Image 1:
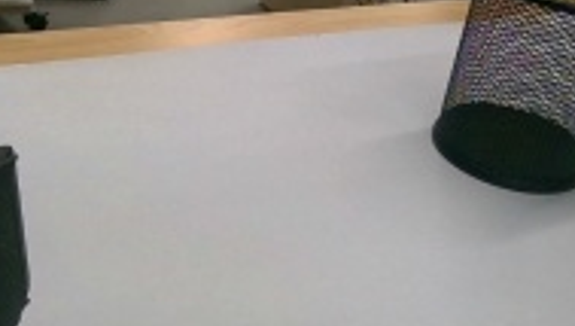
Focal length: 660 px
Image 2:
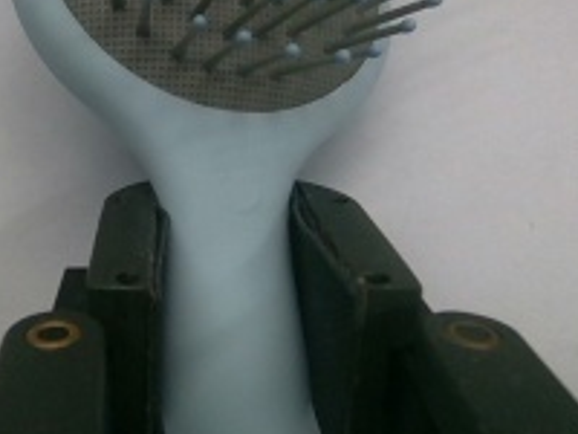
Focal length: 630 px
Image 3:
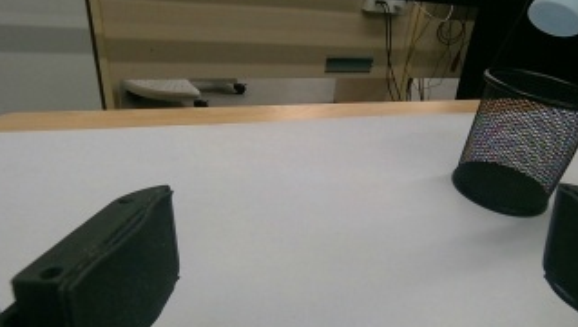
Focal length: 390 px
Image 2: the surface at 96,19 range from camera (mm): 85
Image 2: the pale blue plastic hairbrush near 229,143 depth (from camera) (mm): 92
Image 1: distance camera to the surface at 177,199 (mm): 289
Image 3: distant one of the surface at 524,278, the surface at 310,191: surface at 310,191
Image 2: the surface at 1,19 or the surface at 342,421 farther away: surface at 1,19
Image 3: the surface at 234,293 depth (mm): 210
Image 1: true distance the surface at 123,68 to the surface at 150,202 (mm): 133
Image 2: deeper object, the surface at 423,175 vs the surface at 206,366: surface at 423,175
